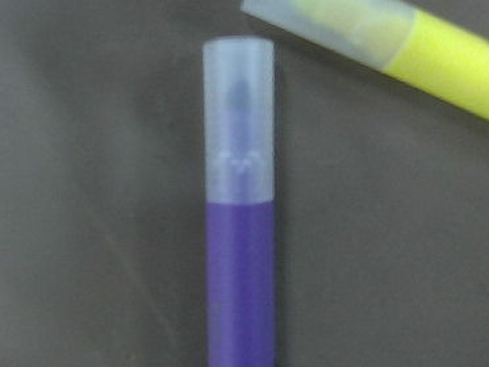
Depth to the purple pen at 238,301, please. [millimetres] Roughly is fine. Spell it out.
One hundred thirty-six millimetres.
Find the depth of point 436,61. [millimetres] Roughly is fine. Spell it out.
One hundred forty millimetres.
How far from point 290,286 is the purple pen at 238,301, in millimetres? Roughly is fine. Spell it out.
Nineteen millimetres.
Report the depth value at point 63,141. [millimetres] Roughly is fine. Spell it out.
One hundred forty millimetres.
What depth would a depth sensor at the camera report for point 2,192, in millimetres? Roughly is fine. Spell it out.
One hundred thirty-nine millimetres.
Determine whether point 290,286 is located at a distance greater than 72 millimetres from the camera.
Yes.
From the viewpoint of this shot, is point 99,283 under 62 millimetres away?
No.
